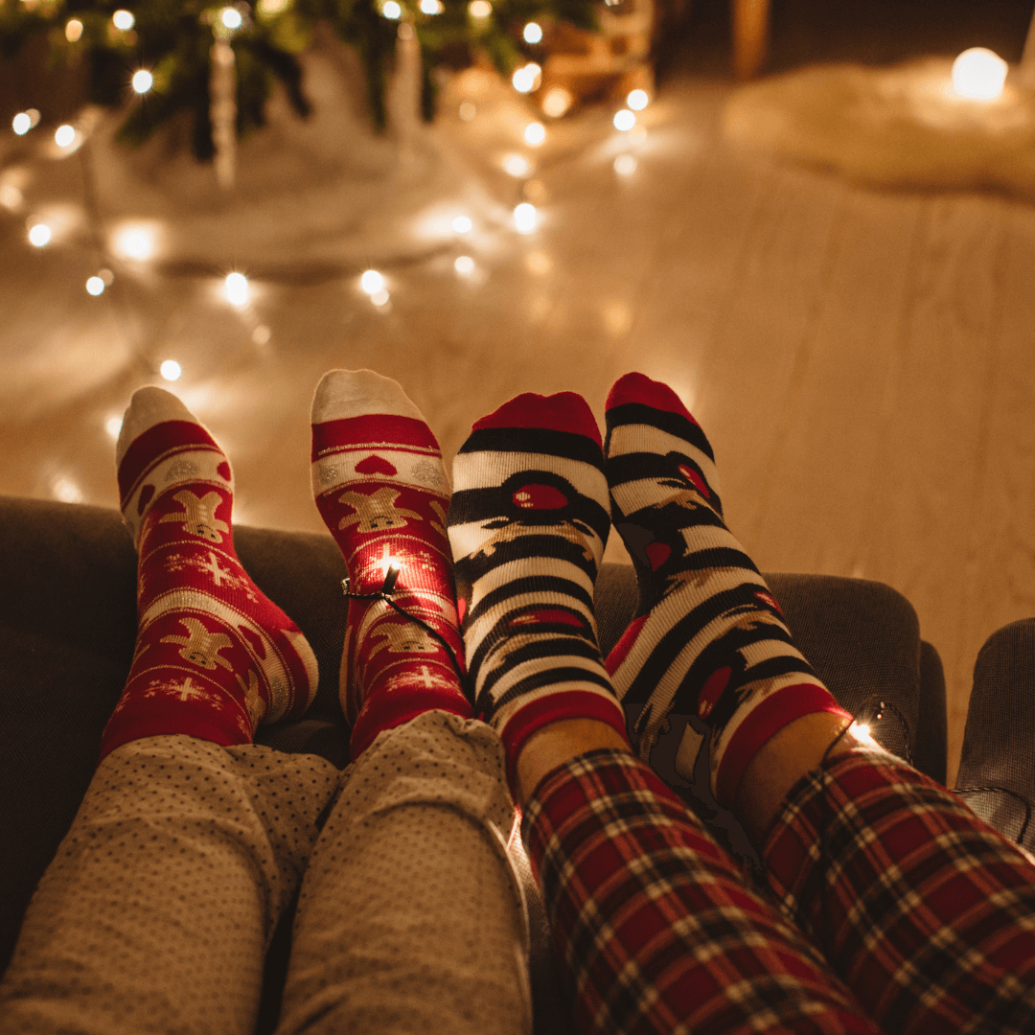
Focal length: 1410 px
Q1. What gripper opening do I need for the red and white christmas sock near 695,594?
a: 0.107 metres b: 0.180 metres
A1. a

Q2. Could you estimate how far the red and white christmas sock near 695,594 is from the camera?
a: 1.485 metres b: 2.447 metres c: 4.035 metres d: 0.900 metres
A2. d

